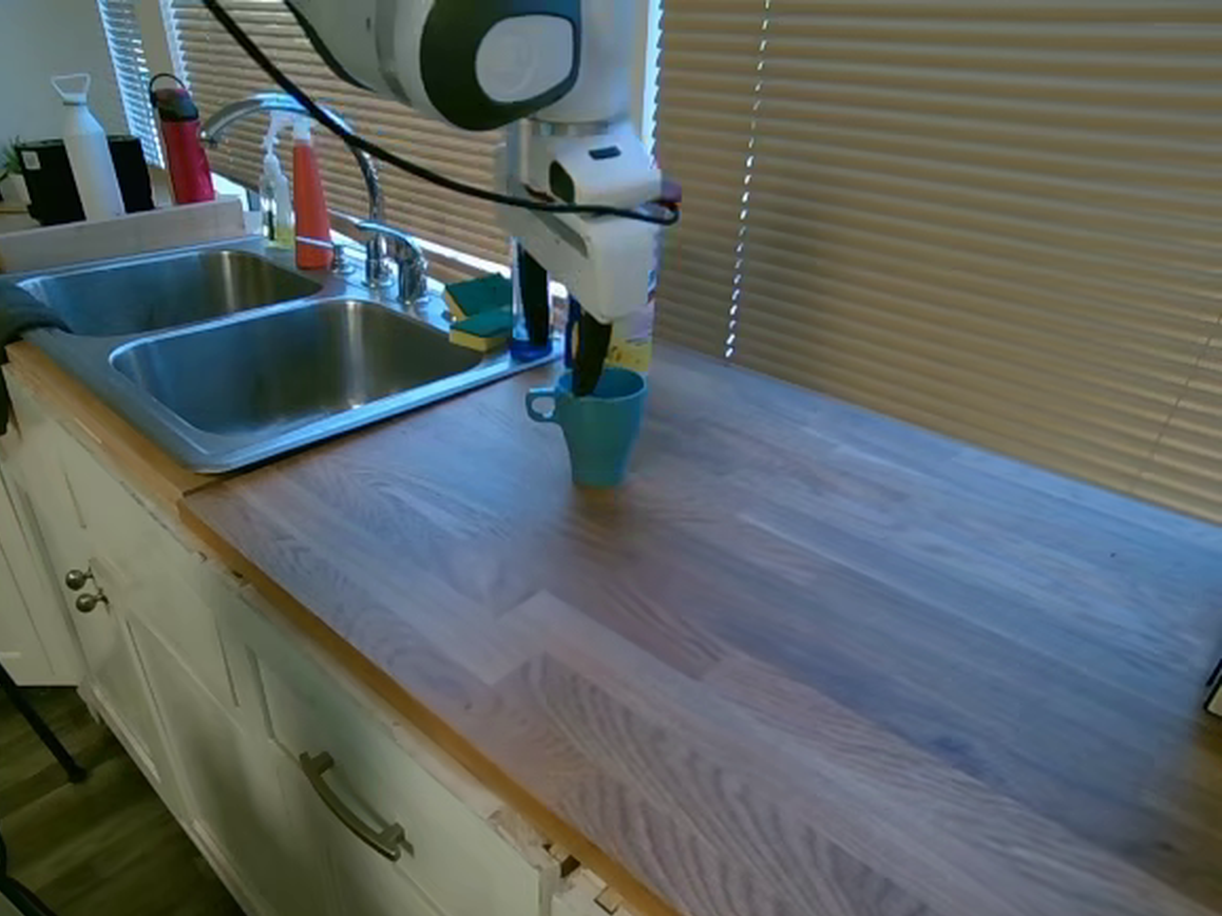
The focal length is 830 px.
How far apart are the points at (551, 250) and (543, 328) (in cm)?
11.7
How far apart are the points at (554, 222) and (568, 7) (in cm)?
16.3
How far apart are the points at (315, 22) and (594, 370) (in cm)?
30.9
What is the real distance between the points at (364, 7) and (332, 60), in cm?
6.7
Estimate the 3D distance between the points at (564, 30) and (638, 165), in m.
0.100
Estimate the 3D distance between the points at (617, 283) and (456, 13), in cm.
19.3
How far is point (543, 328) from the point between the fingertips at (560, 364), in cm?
4.2
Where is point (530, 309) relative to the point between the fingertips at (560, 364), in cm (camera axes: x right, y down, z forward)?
-2.6, -4.8, -0.1
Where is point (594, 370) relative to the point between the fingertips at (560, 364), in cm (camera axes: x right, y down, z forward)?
2.7, 1.3, -4.8
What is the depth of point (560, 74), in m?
0.493
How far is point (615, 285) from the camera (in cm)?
56.9
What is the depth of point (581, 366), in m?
0.663
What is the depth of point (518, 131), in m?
0.564
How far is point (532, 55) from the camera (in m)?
0.476
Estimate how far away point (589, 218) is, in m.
0.549
